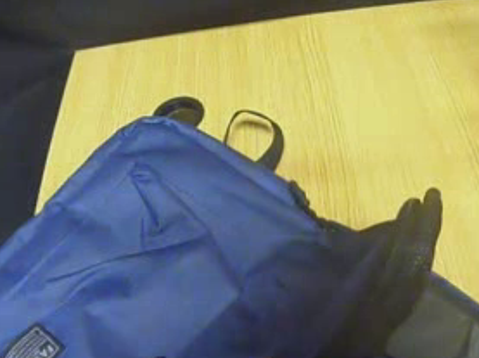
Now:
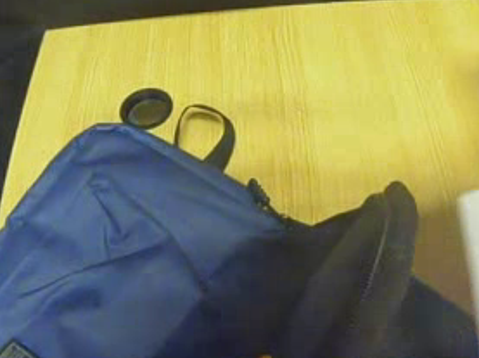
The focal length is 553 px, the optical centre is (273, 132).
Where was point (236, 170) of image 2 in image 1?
[283, 172]
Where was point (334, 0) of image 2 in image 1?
[356, 6]
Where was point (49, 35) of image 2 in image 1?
[79, 55]
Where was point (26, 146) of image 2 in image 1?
[59, 162]
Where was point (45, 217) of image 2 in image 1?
[83, 204]
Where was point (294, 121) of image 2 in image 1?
[327, 133]
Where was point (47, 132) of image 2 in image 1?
[81, 145]
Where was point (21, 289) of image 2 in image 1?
[51, 274]
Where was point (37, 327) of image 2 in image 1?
[63, 313]
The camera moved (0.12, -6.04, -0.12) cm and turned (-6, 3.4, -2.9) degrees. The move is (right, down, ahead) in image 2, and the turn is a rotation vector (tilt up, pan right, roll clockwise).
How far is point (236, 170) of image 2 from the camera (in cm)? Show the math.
In image 1: (283, 172)
Lens distortion: too large to triangulate
Depth by eye ≈ 53.6 cm
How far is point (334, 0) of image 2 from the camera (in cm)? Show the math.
In image 1: (356, 6)
Lens distortion: too large to triangulate
Depth by eye ≈ 64.6 cm
